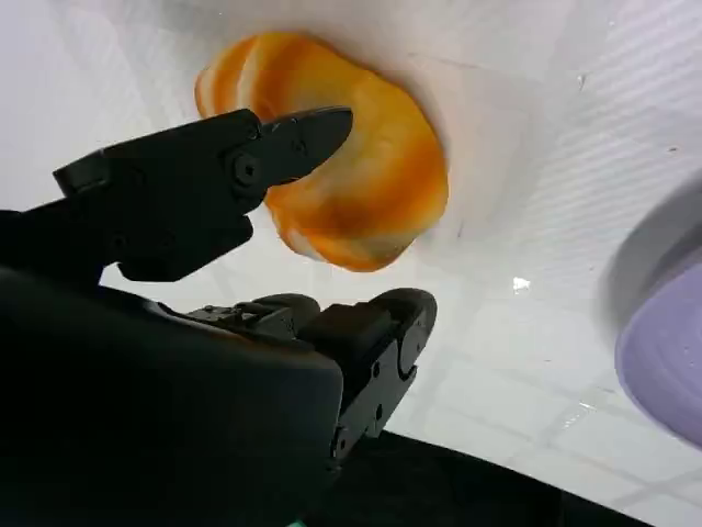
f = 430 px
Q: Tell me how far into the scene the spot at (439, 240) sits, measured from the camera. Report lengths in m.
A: Around 0.199 metres
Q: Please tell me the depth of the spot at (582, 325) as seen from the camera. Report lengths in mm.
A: Around 206 millimetres
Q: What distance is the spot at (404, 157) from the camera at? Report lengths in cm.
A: Around 14.0 centimetres
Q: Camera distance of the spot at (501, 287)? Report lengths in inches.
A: Around 8.1 inches
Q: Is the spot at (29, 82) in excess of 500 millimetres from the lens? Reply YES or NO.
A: NO
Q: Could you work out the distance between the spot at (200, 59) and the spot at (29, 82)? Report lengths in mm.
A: Around 126 millimetres
